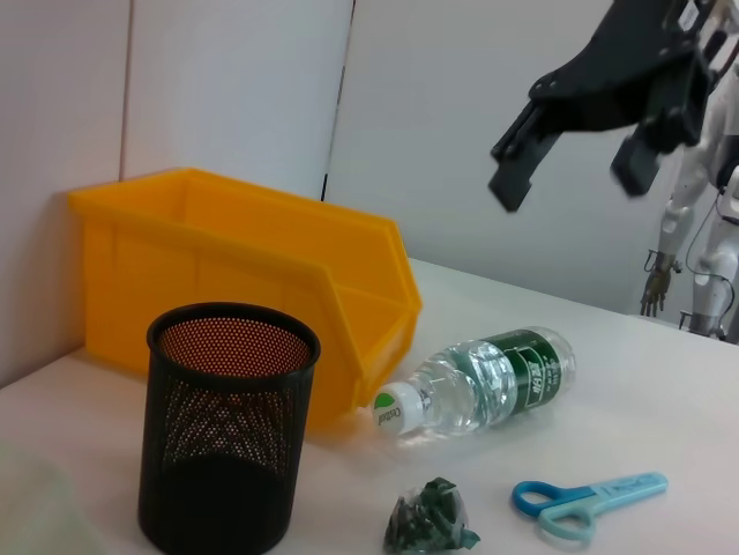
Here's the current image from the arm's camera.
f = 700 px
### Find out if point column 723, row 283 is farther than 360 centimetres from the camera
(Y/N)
N.

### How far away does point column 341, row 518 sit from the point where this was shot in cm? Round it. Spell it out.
Thirty-nine centimetres.

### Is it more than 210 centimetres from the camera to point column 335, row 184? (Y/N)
N.

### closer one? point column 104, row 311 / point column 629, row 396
Point column 104, row 311.

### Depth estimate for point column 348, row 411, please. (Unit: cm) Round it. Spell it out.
Forty-three centimetres.

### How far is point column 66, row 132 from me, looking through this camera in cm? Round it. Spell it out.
Forty-five centimetres.

